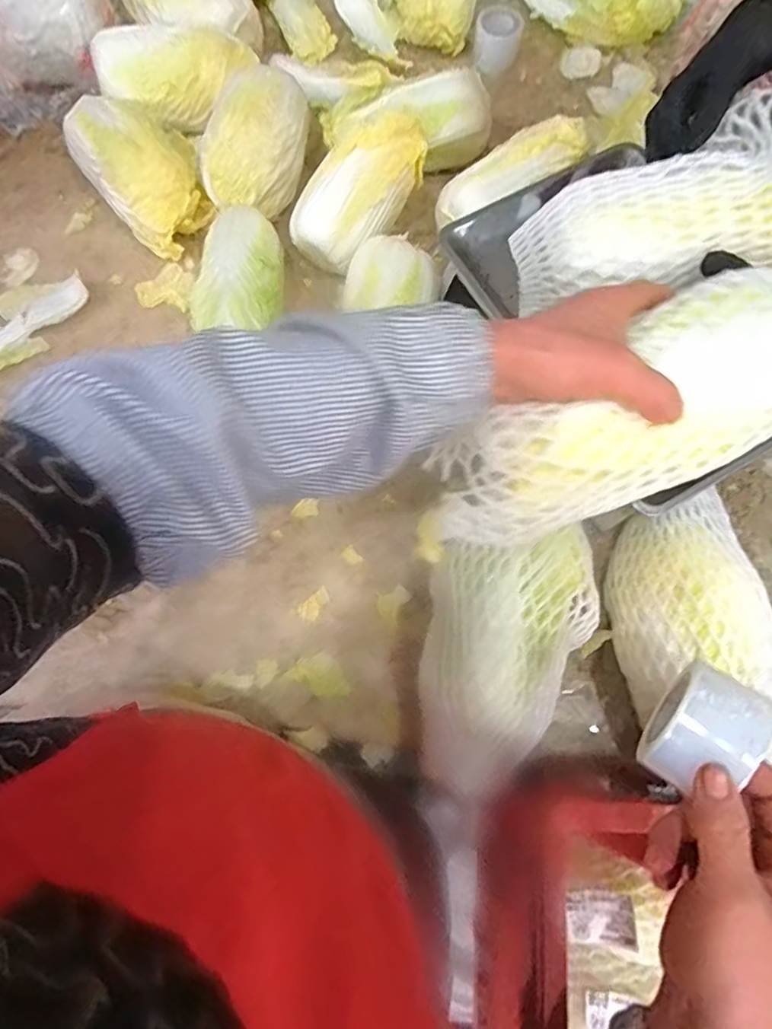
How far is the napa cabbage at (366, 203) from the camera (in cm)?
56.8
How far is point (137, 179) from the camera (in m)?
0.568
